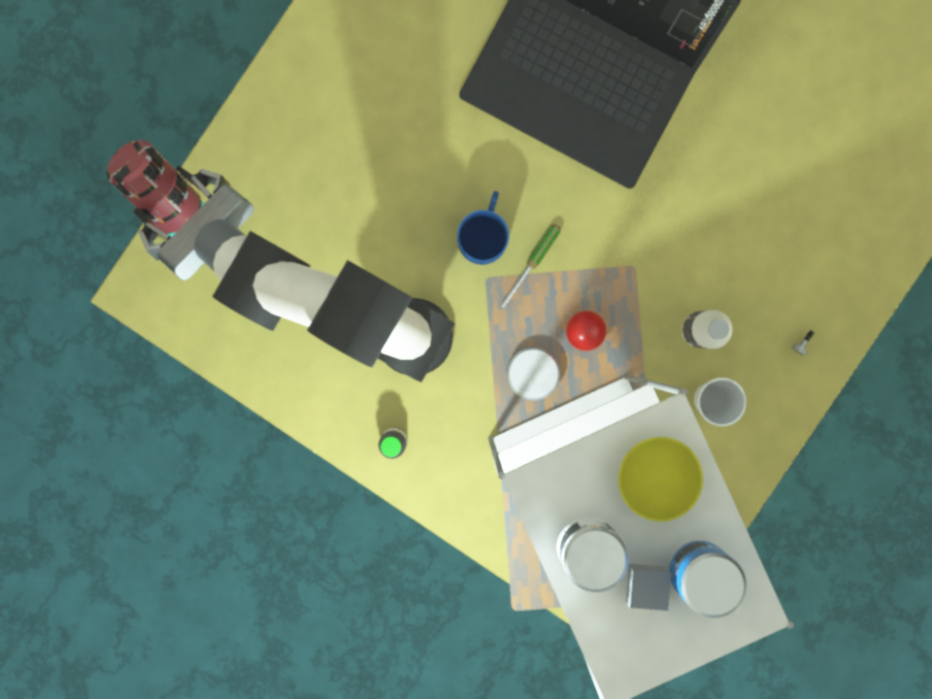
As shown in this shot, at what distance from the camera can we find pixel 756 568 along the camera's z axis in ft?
6.000

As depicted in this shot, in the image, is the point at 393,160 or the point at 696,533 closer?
the point at 696,533

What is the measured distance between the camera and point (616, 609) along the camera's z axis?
182.9 cm

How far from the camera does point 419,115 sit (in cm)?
246.3

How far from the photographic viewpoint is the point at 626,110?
2451mm

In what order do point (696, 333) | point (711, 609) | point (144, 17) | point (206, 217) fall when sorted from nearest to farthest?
point (711, 609) → point (206, 217) → point (696, 333) → point (144, 17)

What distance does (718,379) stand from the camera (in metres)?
2.357

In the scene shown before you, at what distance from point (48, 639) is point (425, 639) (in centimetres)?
81.9

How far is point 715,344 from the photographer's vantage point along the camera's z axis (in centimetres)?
232.3

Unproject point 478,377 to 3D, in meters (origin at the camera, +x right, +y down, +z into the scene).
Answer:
(0.020, 0.045, 2.468)

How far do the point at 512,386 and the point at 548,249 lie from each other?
0.229 metres

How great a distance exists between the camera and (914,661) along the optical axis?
331.0 cm

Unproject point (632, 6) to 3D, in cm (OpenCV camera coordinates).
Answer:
(26.1, -53.7, 238.2)

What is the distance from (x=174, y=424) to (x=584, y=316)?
1224 millimetres

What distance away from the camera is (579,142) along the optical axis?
8.046ft

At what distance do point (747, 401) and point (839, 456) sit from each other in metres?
0.918

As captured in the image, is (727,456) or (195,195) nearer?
(195,195)
